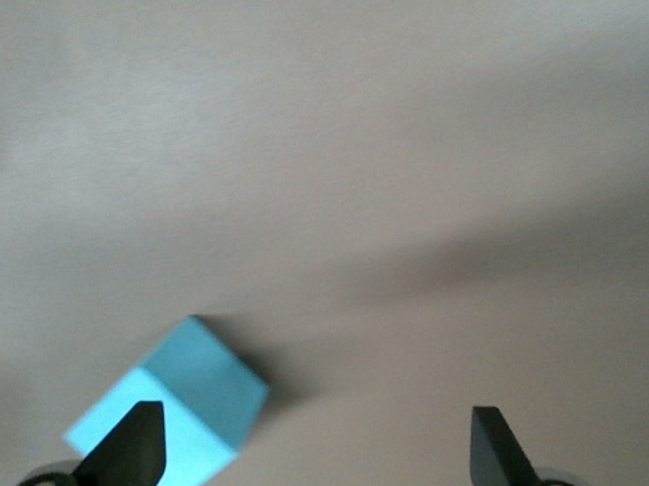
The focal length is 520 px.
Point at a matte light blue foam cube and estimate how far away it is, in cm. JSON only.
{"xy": [210, 395], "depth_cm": 25.4}
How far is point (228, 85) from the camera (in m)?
0.256
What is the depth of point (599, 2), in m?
0.236
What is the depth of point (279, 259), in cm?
27.7
